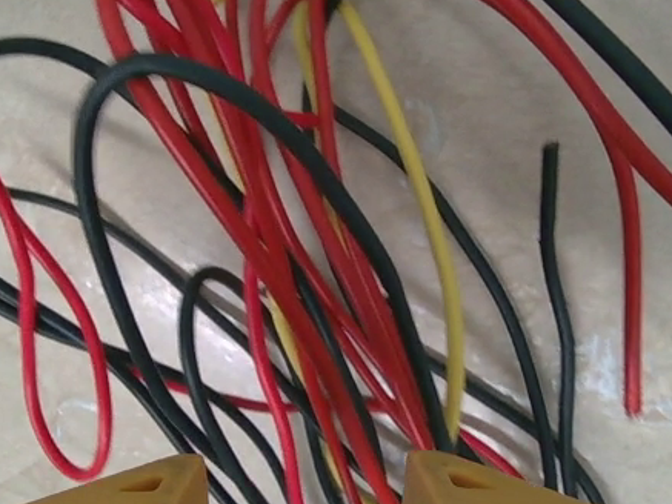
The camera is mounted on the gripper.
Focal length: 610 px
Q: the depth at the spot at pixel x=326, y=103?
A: roughly 14.3cm
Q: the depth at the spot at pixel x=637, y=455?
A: roughly 14.9cm
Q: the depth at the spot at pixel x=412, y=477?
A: roughly 8.7cm
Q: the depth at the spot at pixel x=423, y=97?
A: roughly 14.3cm
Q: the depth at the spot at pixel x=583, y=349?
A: roughly 14.6cm
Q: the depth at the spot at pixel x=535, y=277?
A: roughly 14.5cm
